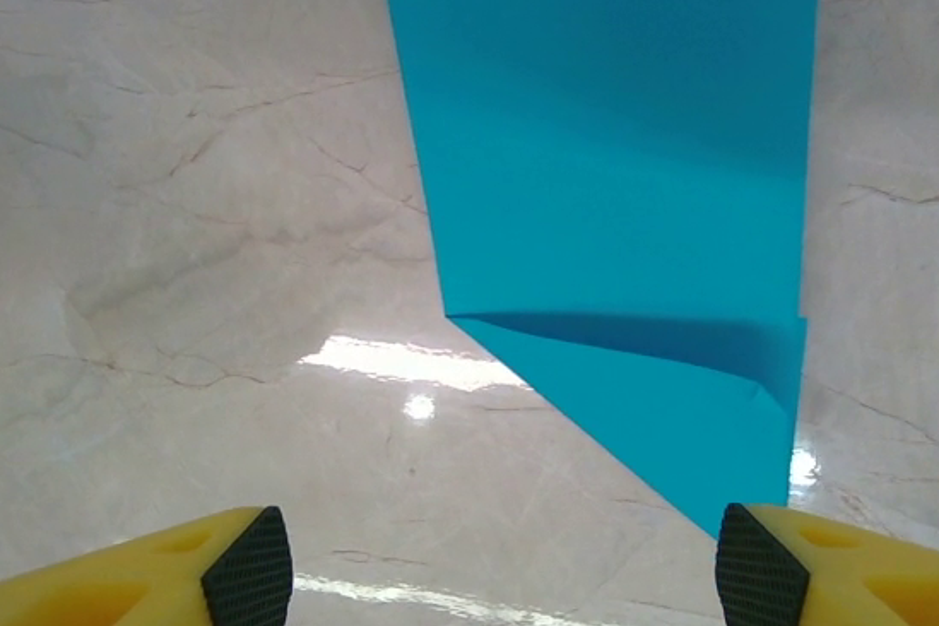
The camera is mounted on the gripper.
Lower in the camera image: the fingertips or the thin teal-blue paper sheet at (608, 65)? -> The fingertips
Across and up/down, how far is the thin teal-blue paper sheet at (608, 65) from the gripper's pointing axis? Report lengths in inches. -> 1.0 in right, then 2.0 in up
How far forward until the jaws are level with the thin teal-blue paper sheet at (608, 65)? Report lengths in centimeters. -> About 9.3 cm
